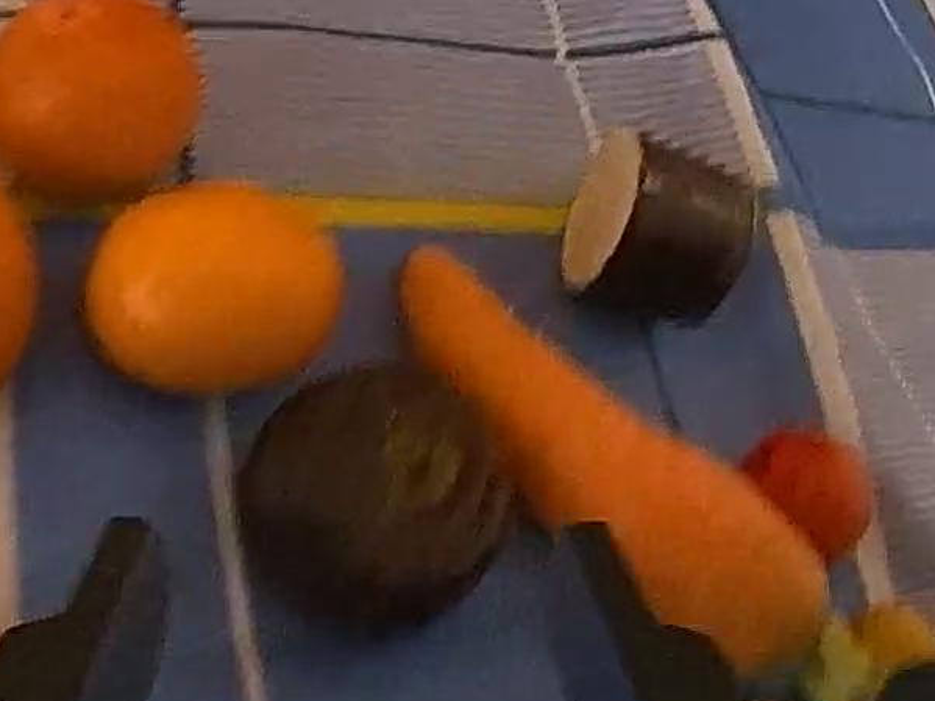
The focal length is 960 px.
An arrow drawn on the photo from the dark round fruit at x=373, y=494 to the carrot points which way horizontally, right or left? right
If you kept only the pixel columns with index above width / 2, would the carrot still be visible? yes
